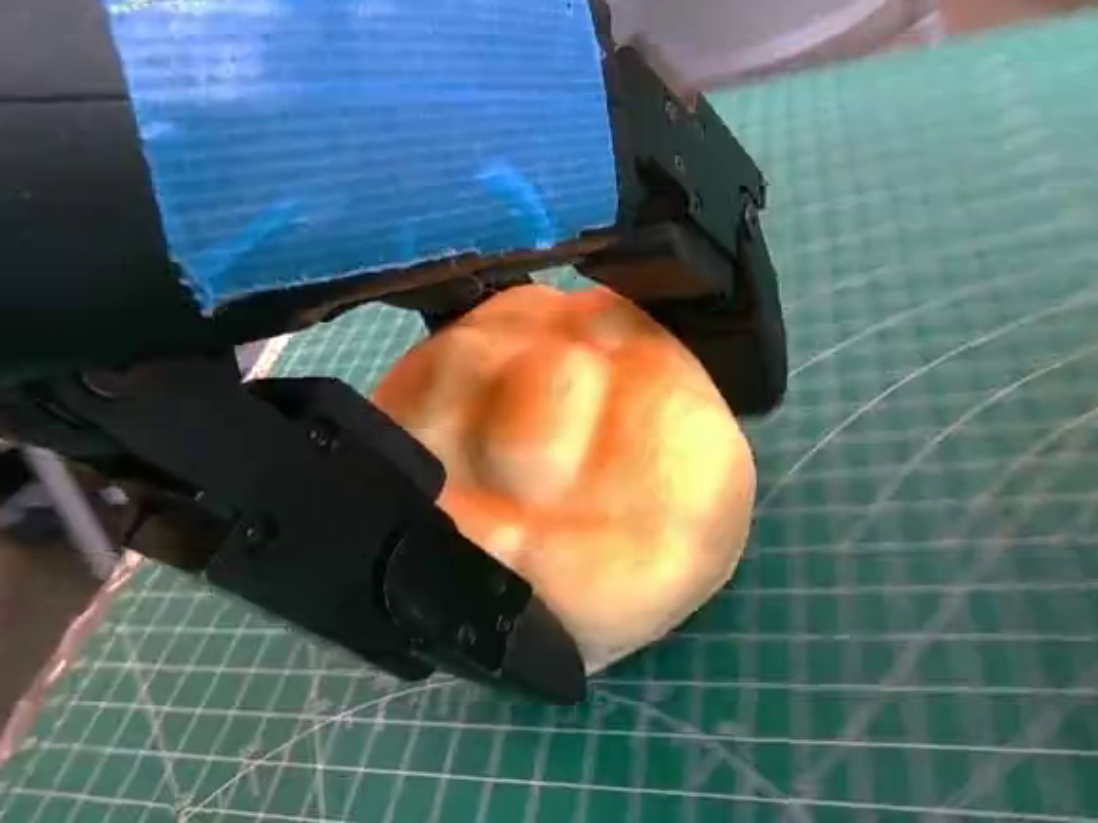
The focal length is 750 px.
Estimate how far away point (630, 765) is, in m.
0.13
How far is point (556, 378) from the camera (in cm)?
13.5
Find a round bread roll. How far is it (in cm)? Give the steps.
Pixel: (571, 463)
Endpoints: (474, 310), (702, 603)
Size in the image = √((702 − 474)² + (603 − 310)²) = 371 px
True size ≈ 7.0 cm
Distance from the camera = focal length × true size / size in the image = 750 × 7.0 / 371 = 14.2 cm
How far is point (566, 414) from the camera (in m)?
0.13
